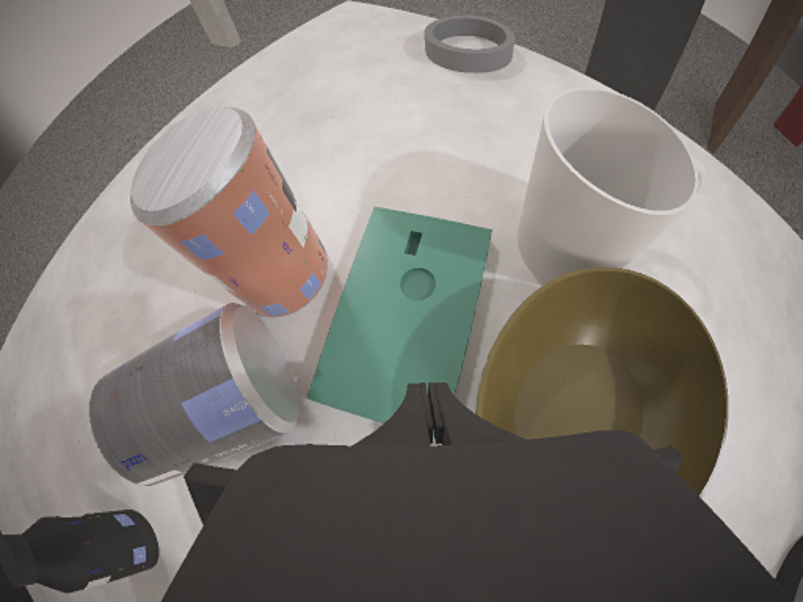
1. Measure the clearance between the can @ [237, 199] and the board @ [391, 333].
17 millimetres
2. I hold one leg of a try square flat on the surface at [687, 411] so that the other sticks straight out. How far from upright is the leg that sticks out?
64 deg
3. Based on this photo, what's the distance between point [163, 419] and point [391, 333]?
129 millimetres
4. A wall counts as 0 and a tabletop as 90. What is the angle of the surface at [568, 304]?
27 deg
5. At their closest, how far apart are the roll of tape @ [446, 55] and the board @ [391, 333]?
188 millimetres
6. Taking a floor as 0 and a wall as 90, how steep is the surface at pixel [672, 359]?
60 deg
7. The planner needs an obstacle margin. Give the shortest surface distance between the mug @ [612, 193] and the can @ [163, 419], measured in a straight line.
158 millimetres
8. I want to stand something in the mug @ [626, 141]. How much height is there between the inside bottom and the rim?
95 millimetres
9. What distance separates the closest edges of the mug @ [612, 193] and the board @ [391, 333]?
18 millimetres
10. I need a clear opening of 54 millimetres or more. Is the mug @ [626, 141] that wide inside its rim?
yes
